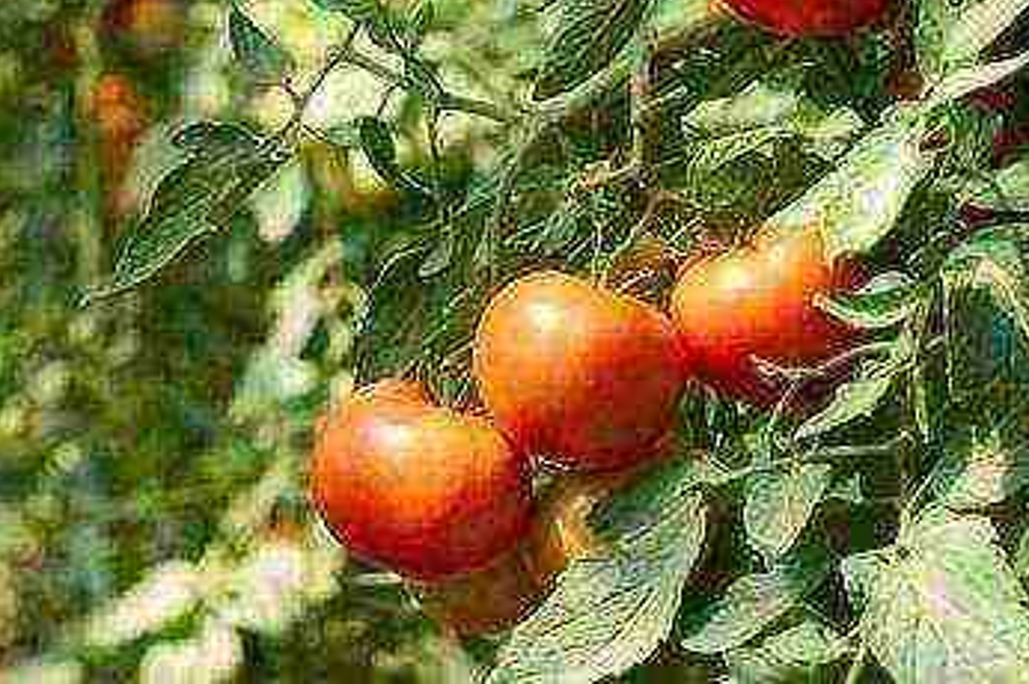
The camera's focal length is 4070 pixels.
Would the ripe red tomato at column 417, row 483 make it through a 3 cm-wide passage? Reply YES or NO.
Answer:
NO.
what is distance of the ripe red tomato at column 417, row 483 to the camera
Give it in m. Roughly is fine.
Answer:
Around 1.34 m.
